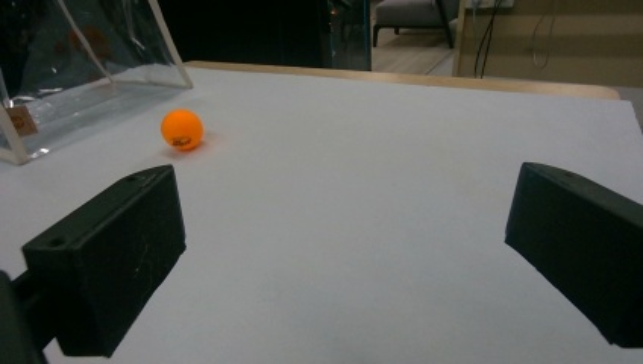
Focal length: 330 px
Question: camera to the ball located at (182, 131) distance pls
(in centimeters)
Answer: 32.2

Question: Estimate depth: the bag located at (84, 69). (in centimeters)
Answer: 51.9

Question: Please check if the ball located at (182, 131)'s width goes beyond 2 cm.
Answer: yes

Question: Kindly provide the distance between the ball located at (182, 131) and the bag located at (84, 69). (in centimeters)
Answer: 33.6

